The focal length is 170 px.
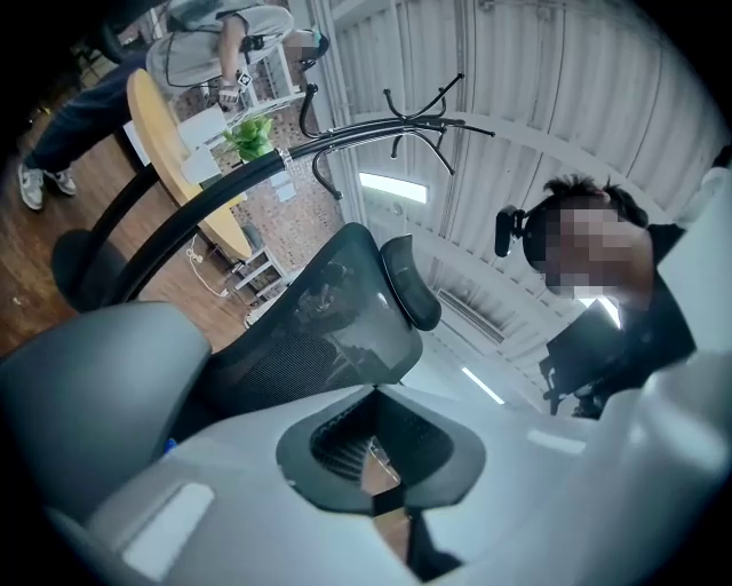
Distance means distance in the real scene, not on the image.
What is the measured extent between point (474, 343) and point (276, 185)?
3.980 metres

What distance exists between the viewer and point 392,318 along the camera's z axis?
0.501 meters

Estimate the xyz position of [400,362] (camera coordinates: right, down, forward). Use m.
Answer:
(0.096, 0.214, 0.530)

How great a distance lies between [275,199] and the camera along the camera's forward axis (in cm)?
214.6

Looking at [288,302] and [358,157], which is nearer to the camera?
[288,302]

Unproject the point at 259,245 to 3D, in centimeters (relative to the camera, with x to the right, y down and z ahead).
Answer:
(-163.6, -73.9, 220.2)

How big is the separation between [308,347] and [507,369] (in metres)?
3.598

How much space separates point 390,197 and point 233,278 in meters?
2.651

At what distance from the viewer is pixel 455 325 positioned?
2759 mm

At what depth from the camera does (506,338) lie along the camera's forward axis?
7.736 feet

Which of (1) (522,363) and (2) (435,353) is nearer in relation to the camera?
(1) (522,363)

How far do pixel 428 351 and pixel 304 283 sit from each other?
163.00 inches

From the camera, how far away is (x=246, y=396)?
0.253m

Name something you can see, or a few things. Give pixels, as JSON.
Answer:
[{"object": "coat stand", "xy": [373, 129]}, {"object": "person", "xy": [217, 28]}]

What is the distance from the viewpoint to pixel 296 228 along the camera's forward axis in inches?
104.49

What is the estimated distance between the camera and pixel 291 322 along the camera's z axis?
30.9 centimetres

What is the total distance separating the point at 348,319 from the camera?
0.402m

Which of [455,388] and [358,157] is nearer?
[358,157]
